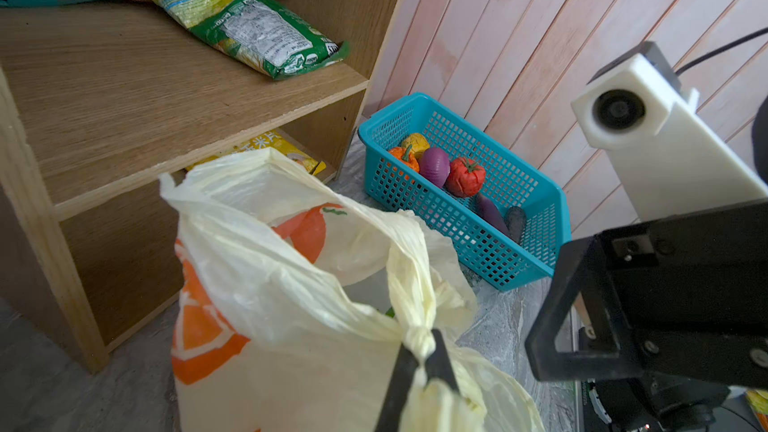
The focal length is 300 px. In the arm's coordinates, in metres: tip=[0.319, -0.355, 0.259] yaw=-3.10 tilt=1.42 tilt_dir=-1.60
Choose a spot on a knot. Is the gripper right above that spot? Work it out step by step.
Knot: pixel (421, 337)
Where the gripper would land: (418, 349)
Offset right in the picture ~ -0.003 m
Offset up in the picture ~ -0.002 m
Picture right, in the arm's axes = (cos(yaw), sin(yaw)) = (cos(-3.10), sin(-3.10)) = (-0.999, -0.042)
Picture up, in the arm's axes = (-sin(yaw), cos(yaw)) = (0.042, -0.999)
Move = offset right * picture right + offset up * picture up = -0.003 * (-0.999, -0.042) + (-0.002) * (0.042, -0.999) = (0.003, 0.002) m
Goal = tip + move = (0.319, -0.355) + (0.003, 0.002) = (0.322, -0.353) m
Length of the move = sqrt(0.003**2 + 0.002**2) = 0.004 m
Lined up (within 0.02 m)? 0.004 < 0.02, so yes
